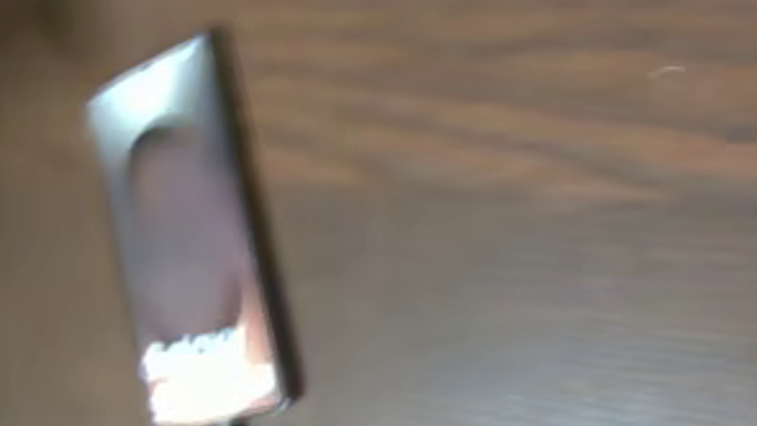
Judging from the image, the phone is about 160 mm long.
